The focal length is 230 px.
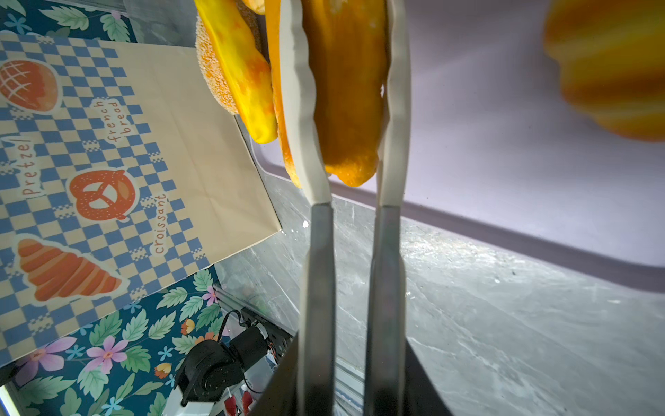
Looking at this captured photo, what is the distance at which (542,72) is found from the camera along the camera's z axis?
0.118 m

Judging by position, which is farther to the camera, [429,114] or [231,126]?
[231,126]

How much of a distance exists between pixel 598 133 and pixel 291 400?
6.46 inches

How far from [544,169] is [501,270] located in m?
0.070

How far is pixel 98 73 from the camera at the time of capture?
0.262m

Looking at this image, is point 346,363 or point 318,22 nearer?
point 318,22

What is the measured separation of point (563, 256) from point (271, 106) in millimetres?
239

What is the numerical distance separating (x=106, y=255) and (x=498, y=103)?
1.125 feet

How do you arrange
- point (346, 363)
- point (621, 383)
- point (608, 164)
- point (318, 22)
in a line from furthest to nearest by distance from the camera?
1. point (346, 363)
2. point (621, 383)
3. point (608, 164)
4. point (318, 22)

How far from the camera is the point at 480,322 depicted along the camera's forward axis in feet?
0.597

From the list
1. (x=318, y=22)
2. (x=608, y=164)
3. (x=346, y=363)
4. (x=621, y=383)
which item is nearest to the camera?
(x=318, y=22)

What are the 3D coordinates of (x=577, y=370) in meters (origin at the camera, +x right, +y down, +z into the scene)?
(0.146, 0.101, 0.148)

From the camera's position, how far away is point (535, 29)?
0.379 ft

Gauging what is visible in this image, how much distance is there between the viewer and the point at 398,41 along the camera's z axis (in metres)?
0.082

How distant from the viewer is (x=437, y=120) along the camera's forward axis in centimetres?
15.7

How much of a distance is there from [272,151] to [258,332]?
0.367 metres

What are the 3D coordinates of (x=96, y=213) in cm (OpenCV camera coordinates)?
(-24.3, 1.2, 22.4)

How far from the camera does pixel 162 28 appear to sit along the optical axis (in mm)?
440

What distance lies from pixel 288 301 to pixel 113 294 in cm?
23.0

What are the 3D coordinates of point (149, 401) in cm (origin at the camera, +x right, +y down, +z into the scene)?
(-51.1, 48.0, 59.7)

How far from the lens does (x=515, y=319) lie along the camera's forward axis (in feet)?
0.537

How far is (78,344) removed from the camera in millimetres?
522
